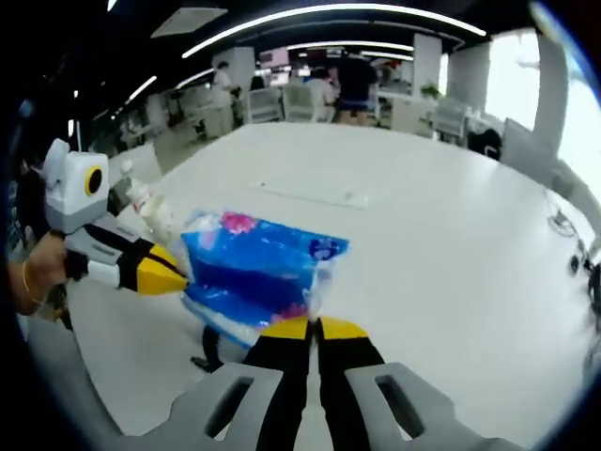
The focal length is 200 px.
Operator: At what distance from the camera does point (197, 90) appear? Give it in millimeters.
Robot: 3365mm
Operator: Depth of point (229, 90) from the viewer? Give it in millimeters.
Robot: 2581mm
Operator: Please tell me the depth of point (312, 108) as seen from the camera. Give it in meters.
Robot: 2.111m
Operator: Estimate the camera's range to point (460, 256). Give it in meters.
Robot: 0.262m
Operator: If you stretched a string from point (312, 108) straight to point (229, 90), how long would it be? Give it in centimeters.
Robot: 171.0cm
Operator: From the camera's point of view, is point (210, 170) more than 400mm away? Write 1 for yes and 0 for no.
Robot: 1
